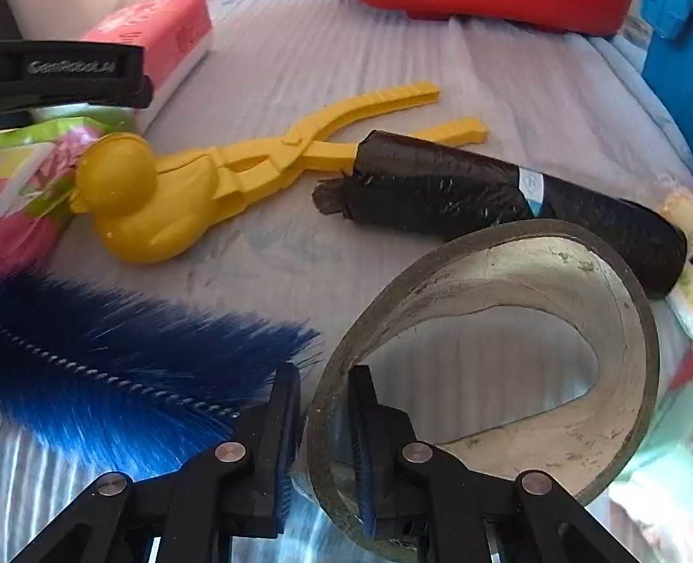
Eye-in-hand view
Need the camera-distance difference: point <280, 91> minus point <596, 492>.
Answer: 12.3 cm
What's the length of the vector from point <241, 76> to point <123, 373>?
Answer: 19.9 cm
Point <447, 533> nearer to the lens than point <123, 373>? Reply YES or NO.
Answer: YES
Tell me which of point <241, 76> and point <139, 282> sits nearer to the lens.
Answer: Point <139, 282>
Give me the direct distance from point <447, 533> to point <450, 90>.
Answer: 22.7 cm
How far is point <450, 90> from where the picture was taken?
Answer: 21.3 cm
